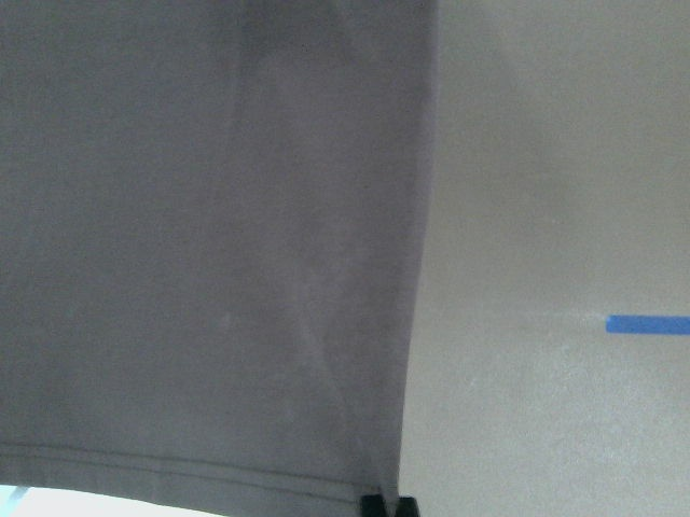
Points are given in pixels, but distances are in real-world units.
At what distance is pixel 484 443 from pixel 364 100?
0.21 m

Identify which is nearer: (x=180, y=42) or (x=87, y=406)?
(x=87, y=406)

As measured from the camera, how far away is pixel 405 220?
268mm

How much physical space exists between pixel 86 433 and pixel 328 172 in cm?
18.4

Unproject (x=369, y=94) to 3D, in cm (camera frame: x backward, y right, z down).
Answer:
(-26.8, 1.2, -8.8)

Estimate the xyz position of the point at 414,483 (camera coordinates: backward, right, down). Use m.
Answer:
(-0.303, 0.041, 0.138)

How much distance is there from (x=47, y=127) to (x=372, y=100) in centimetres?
18.7

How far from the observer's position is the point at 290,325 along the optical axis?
0.854 feet

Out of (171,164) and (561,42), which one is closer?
(561,42)

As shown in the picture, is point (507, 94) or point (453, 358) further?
point (453, 358)

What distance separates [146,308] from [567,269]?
0.735 ft

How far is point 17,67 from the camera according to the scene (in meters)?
0.29

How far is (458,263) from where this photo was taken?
27.6cm

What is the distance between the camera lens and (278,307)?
0.858ft

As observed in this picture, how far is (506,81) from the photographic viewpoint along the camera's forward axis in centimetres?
25.5

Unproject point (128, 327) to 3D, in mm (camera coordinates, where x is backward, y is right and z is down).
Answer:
(-264, -115, 38)

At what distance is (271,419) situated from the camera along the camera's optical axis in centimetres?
25.2

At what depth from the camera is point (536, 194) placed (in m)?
0.26

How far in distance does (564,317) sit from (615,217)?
2.28 inches

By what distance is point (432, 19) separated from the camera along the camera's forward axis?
0.847 feet

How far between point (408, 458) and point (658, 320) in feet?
0.52
